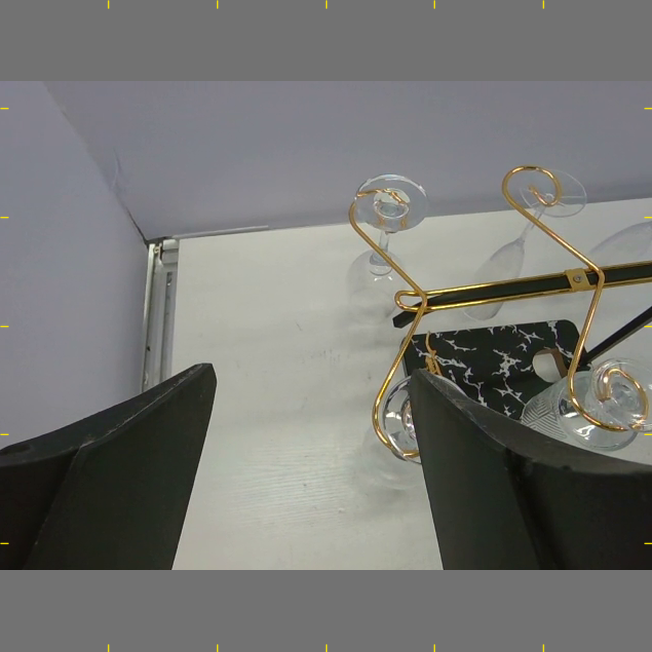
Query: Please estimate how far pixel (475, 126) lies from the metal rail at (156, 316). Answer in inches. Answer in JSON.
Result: {"answer_in": 22.0}
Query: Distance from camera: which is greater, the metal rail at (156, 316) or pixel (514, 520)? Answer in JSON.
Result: {"answer": "metal rail at (156, 316)"}
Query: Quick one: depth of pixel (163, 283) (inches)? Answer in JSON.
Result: {"answer_in": 26.4}
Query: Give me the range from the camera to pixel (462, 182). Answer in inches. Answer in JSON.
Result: {"answer_in": 25.7}
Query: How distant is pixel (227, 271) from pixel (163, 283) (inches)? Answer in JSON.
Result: {"answer_in": 4.4}
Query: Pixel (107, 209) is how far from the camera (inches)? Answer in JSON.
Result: {"answer_in": 22.5}
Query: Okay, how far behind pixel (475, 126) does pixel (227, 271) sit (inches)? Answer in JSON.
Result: {"answer_in": 3.7}
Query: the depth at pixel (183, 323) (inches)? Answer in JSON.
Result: {"answer_in": 24.5}
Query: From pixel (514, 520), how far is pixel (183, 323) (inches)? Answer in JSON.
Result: {"answer_in": 24.1}
